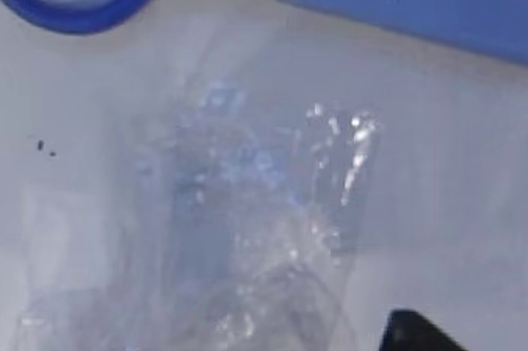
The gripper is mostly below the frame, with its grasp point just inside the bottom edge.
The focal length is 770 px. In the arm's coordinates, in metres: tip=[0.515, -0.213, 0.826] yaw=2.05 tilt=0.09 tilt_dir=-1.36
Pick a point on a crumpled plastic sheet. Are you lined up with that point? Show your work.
Crumpled plastic sheet: at (180, 329)
Going straight down, the gripper lands at: (187, 232)
Gap right in the picture: about -0.001 m
Gap up in the picture: about -0.022 m
Picture right, in the arm's axes = (cos(yaw), sin(yaw)) = (cos(2.05), sin(2.05)) = (-0.461, 0.887)
Picture up, in the arm's axes = (-sin(yaw), cos(yaw)) = (-0.887, -0.461)
Move = gap right * picture right + gap up * picture up = -0.001 * (-0.461, 0.887) + (-0.022) * (-0.887, -0.461) = (0.020, 0.009) m
Goal = tip + move = (0.515, -0.213) + (0.020, 0.009) = (0.535, -0.204) m
Distance to move = sqrt(0.020^2 + 0.009^2) = 0.022 m
Lined up (within 0.02 m)? 0.022 >= 0.02, so no
